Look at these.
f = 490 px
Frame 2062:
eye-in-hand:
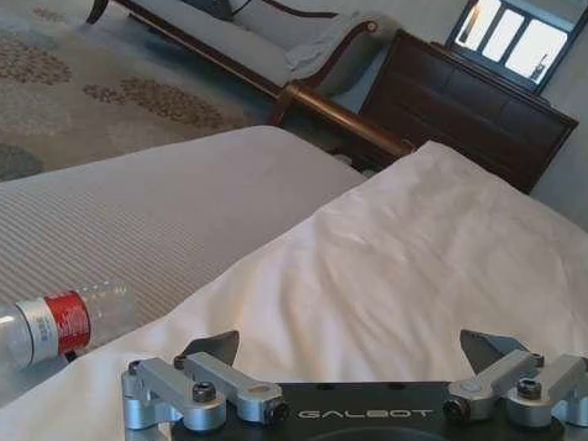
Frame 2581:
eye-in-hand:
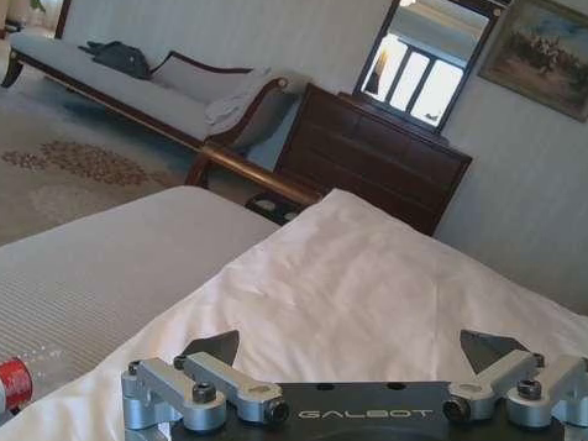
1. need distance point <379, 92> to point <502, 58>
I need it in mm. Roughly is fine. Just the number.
855
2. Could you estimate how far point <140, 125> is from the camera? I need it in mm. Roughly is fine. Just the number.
3801
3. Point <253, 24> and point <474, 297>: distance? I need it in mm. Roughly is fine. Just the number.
2957
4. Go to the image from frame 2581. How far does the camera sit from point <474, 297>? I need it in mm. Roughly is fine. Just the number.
1280
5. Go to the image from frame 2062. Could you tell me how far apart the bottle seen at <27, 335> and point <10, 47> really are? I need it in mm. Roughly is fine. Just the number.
2393
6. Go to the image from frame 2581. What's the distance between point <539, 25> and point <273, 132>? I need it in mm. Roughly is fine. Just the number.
1954
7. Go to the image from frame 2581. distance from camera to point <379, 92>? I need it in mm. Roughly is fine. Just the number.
3479
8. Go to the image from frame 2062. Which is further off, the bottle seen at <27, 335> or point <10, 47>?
point <10, 47>
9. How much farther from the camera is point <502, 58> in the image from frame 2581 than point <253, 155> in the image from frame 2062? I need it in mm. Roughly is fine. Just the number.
1966
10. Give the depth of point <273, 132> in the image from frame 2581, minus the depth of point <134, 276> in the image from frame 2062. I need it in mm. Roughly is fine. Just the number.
2940
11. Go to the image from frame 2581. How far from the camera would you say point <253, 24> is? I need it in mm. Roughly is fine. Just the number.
3613
